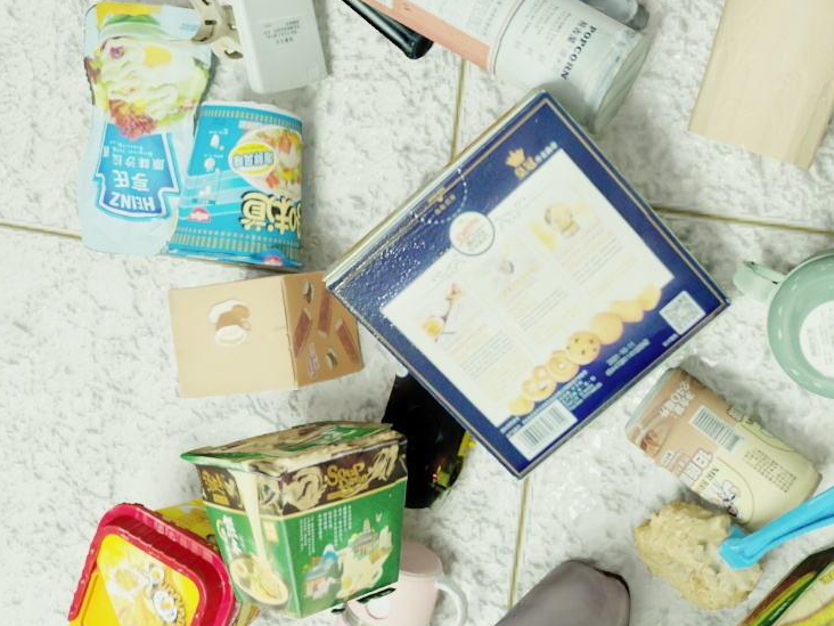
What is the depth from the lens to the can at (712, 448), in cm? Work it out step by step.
Opposite edges: (644, 398), (794, 507)
Real size across the view ≈ 11.7 cm
Size in the image = sqrt((794 - 644)^2 + (507 - 398)^2) = 185 px
Focal length ≈ 1050 px
Distance = focal length * real size / size in the image = 1050 * 11.7 / 185 = 66.4 cm
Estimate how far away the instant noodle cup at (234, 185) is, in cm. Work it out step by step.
Opposite edges: (236, 102), (235, 263)
Real size across the view ≈ 11.4 cm
Size in the image = sqrt((236 - 235)^2 + (263 - 102)^2) = 161 px
Distance = focal length * real size / size in the image = 1050 * 11.4 / 161 = 74.3 cm
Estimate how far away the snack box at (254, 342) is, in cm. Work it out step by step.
Opposite edges: (174, 347), (357, 322)
Real size across the view ≈ 13.0 cm
Size in the image = sqrt((357 - 174)^2 + (347 - 322)^2) = 185 px
Distance = focal length * real size / size in the image = 1050 * 13.0 / 185 = 73.8 cm
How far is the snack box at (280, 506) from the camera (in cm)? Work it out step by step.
Opposite edges: (181, 455), (406, 455)
Real size across the view ≈ 14.8 cm
Size in the image = 406 - 181 = 225 px
Distance = focal length * real size / size in the image = 1050 * 14.8 / 225 = 69.1 cm
